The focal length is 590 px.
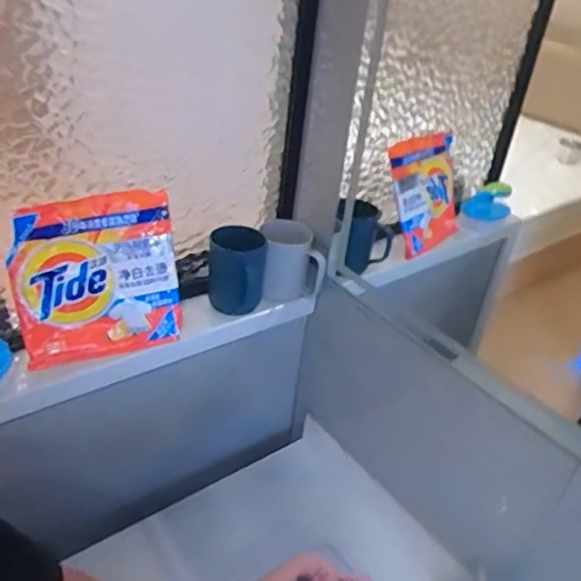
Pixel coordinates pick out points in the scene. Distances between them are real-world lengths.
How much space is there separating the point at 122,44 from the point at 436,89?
22.25 inches

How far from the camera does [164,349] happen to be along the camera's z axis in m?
0.78

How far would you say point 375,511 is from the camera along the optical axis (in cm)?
103.6

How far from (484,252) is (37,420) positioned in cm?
91.2

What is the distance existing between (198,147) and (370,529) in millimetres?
699

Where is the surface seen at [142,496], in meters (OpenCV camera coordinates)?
(-0.219, 0.305, 0.867)

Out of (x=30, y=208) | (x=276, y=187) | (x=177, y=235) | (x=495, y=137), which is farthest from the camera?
(x=495, y=137)

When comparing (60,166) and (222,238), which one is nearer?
(60,166)

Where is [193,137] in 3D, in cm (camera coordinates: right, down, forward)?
(-12.5, -19.9, 75.7)

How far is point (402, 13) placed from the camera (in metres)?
0.87

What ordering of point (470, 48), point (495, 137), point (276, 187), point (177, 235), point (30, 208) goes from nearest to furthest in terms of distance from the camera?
point (30, 208), point (177, 235), point (276, 187), point (470, 48), point (495, 137)

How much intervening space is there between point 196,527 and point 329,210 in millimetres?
533

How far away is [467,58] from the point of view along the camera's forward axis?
39.76 inches

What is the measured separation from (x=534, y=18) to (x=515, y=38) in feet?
0.20

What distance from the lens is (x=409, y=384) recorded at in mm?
1045

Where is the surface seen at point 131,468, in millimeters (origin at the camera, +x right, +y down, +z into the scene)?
(-228, 254, 838)

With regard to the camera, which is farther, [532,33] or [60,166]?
[532,33]

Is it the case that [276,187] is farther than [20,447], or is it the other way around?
[276,187]

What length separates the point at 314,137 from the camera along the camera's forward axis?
0.85m

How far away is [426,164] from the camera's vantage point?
42.48 inches

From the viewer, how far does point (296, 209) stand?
90.7cm

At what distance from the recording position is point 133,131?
2.300 ft

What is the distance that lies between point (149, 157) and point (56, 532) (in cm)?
51.2
